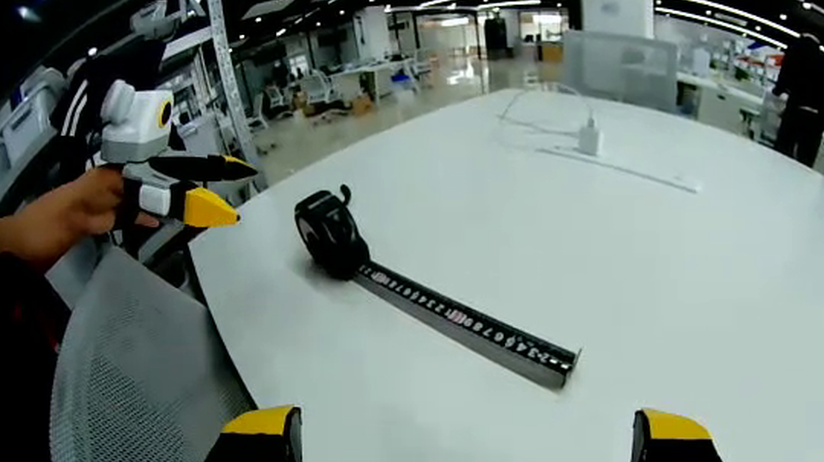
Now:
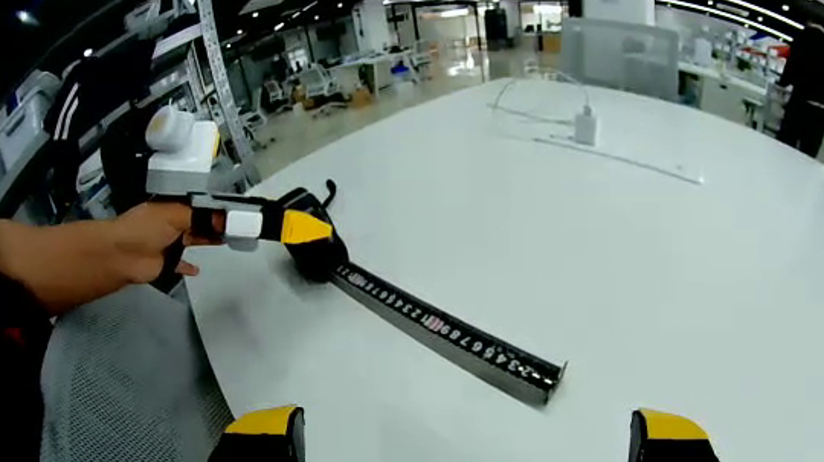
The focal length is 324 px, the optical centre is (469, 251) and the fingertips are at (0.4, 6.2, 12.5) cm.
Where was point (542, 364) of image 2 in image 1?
[559, 351]
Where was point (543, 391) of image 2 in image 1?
[561, 374]
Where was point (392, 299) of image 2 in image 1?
[416, 295]
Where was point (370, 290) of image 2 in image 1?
[393, 287]
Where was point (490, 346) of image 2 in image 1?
[511, 336]
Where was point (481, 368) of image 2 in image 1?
[502, 356]
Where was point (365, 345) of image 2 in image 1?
[390, 337]
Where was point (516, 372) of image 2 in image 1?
[535, 359]
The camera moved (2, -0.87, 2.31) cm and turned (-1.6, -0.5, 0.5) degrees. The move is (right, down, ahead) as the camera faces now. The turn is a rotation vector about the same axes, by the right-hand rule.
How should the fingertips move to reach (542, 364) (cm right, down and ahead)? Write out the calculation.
In image 1: (559, 351)
Lens distortion: small
Without the rotation = (559, 351) rotated by (1.6, 0.5, -0.5) degrees = (562, 341)
Disparity in y = 341 - 364 = -23 px
Pixels from centre = 341 - 251 = 90 px
Depth = (focal length * move down - pixels from centre * move ahead) / disparity = (324 * (-0.87) - 90 * 2.31) / (-23) = (-281.88 - 207.9) / (-23) = -489.78 / (-23) = 21.3 cm
Right of the camera: about 5.1 cm
Down from the camera: about 7.9 cm
From the fingertips = (right, down, depth) - fingertips = (5.1, 7.9, 21.3) - (0.4, 6.2, 12.5) = (4.7, 1.7, 8.8) cm
Would the fingertips close on that exact spot? no
